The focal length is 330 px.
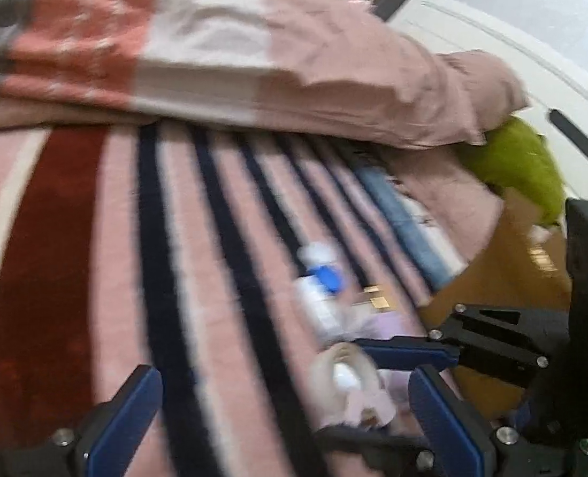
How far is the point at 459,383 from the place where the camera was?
11.48 inches

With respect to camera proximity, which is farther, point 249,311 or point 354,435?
point 249,311

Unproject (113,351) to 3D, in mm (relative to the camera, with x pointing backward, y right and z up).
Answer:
(-167, -109, -65)

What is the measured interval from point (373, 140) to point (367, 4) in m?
1.267

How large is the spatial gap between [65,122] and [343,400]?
1.263 feet

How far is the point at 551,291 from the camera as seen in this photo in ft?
0.683

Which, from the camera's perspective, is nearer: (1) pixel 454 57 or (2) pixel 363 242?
(2) pixel 363 242

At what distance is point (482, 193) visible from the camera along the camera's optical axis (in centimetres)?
63.6

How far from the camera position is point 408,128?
0.551 meters

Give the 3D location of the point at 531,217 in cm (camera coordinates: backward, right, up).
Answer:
(-33.0, 29.4, 3.5)

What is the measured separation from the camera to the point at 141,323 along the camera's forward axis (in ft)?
0.626

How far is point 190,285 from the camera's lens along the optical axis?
0.234 m

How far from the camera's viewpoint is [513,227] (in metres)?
0.242

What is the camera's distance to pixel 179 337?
198mm

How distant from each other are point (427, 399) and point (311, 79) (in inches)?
16.88

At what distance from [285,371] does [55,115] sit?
1.168ft

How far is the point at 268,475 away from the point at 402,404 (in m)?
0.131

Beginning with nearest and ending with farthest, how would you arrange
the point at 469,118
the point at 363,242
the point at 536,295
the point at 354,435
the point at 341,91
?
the point at 354,435
the point at 536,295
the point at 363,242
the point at 341,91
the point at 469,118

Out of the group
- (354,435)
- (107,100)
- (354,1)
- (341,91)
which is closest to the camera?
(354,435)

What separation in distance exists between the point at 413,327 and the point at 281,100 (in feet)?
1.089

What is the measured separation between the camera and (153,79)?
0.325 meters

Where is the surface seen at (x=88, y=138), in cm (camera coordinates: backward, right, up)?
(-29.9, -22.4, 11.7)

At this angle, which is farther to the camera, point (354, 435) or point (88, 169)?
point (88, 169)
